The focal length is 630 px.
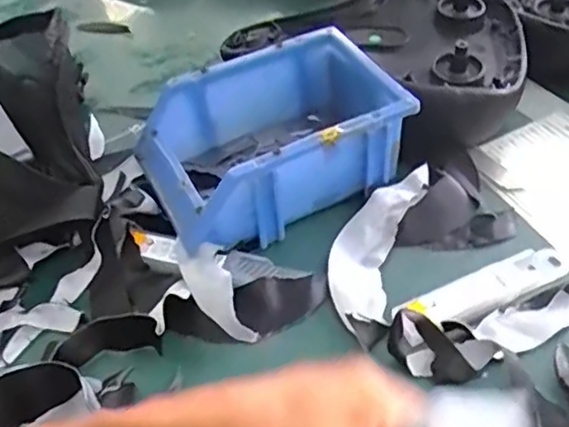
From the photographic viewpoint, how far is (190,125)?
48.4 cm

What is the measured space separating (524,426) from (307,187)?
0.733 feet

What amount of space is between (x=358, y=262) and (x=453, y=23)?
0.825 ft

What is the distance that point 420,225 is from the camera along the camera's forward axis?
44.0 centimetres

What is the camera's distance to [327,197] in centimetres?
45.4

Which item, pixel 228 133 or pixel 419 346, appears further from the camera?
pixel 228 133

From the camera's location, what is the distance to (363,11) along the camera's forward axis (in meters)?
0.544

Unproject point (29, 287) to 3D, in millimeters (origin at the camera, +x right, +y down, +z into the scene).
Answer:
(-176, 51, 431)

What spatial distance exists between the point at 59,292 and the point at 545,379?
31.3 cm

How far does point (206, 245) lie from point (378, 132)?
140 mm

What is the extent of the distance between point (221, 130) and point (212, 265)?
0.131 meters

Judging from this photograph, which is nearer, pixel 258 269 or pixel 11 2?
pixel 258 269

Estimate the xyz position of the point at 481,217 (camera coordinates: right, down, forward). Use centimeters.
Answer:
(14.1, 0.3, 44.6)

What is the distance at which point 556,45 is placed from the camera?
525 millimetres

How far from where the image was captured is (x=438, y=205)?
44.4 cm

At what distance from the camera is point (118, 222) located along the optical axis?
44.7 centimetres

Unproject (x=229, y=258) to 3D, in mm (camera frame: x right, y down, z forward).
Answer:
(-37, 31, 423)

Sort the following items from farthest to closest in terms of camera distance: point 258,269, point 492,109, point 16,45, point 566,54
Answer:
1. point 16,45
2. point 566,54
3. point 492,109
4. point 258,269

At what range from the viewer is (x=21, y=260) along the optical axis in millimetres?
436

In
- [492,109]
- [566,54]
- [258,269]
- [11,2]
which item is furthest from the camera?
[11,2]

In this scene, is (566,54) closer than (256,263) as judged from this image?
No

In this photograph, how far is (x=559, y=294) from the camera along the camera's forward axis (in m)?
0.396

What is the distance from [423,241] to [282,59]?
18.0cm
